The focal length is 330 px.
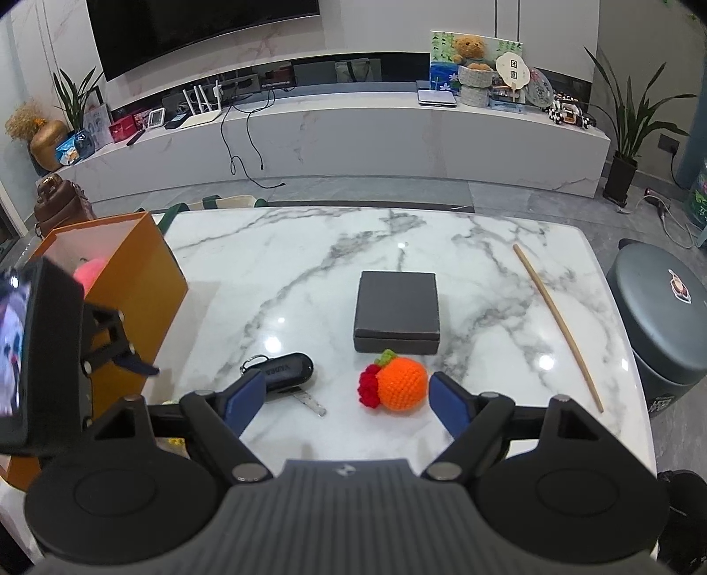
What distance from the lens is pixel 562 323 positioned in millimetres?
292

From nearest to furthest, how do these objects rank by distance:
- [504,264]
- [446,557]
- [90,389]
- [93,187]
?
[446,557]
[90,389]
[504,264]
[93,187]

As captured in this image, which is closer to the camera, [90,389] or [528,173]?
[90,389]

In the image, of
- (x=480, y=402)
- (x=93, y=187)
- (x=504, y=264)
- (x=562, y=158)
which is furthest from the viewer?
(x=93, y=187)

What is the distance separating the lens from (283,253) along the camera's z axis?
0.41m

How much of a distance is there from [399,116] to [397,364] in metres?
1.14

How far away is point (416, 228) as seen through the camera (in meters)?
0.41

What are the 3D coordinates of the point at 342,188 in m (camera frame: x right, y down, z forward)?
(-0.021, -0.437, 1.282)

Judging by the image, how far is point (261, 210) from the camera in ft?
1.57

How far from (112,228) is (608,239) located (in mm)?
1457

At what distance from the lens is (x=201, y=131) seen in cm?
123.6

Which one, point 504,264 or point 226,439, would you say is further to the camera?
point 504,264

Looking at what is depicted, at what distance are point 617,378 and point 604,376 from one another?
0.02m

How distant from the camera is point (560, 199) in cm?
115.3

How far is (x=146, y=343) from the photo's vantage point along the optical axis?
30.0 cm

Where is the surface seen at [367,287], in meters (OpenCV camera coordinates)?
(0.019, -0.009, 0.308)

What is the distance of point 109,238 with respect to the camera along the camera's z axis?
1.071 ft

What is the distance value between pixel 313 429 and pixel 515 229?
354 mm

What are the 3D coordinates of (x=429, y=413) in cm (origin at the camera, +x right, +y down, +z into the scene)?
(6.7, 9.5, 25.6)

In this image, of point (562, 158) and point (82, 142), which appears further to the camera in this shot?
point (82, 142)

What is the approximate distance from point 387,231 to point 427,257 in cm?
6.7

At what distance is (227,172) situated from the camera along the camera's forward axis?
1.39 meters

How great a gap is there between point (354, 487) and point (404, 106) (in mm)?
1306
